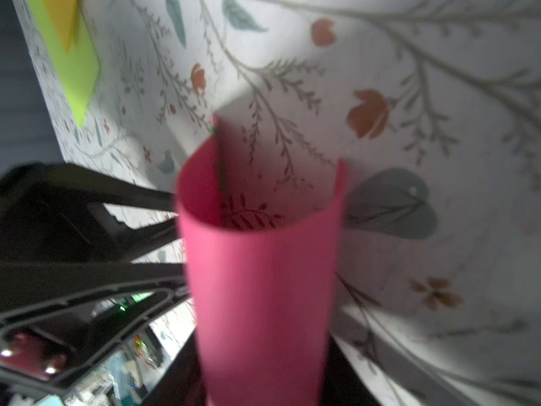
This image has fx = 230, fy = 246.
For the log: distance between the point at column 365, row 235 and the point at column 391, row 327? (in cm) Answer: About 3.1 cm.
The point at column 192, row 141 or the point at column 338, row 267, which one's closer? Answer: The point at column 338, row 267.
Is the camera closer to the point at column 141, row 83 than to the point at column 365, row 235? True or false? Answer: False.
